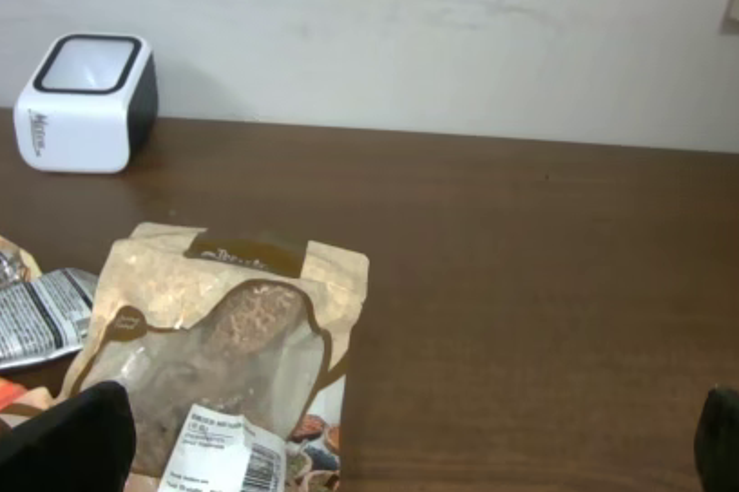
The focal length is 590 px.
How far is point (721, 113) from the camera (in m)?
0.639
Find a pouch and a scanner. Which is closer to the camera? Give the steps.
Pouch: pixel (230, 357), depth ~ 29.7 cm
Scanner: pixel (84, 102), depth ~ 48.0 cm
Depths: 29.7 < 48.0
Closer to the camera: pouch
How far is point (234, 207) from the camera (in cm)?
47.1
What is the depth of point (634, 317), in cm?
38.8
